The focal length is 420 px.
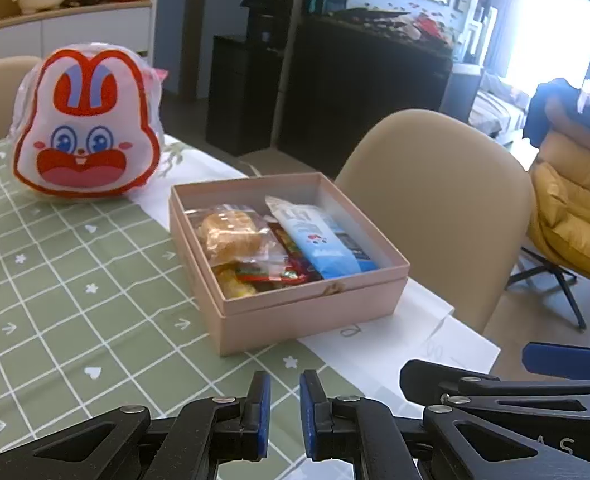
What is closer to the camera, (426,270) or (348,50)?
(426,270)

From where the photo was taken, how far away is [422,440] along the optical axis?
8.6 cm

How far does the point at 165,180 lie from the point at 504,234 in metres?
0.579

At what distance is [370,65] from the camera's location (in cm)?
207.6

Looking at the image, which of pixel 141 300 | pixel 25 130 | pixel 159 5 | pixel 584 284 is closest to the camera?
pixel 141 300

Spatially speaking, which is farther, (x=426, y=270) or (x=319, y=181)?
(x=426, y=270)

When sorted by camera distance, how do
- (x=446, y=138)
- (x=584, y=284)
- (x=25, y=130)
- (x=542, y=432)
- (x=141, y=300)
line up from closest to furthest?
(x=542, y=432) < (x=141, y=300) < (x=25, y=130) < (x=446, y=138) < (x=584, y=284)

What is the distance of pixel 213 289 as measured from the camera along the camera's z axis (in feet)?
1.119

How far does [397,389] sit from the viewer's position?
0.372 metres

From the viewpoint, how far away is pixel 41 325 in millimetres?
353

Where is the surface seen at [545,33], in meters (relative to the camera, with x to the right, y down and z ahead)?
(2.628, -2.231, 3.434)

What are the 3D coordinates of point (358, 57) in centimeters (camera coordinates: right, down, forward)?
(34.8, -99.2, 210.4)

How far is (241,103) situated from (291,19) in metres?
0.603

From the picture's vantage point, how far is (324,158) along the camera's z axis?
2.530m

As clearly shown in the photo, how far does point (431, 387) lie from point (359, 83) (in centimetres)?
223.8

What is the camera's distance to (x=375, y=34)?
1.980 metres

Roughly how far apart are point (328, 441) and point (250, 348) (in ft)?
0.973

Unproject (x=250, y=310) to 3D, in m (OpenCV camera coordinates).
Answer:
(-0.039, 0.060, 0.354)

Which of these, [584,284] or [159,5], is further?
[159,5]

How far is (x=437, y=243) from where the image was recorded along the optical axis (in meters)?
0.766

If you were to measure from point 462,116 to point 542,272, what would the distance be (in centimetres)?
99.5

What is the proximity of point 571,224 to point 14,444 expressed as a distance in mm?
1965

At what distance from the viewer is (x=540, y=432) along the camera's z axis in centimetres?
9.2
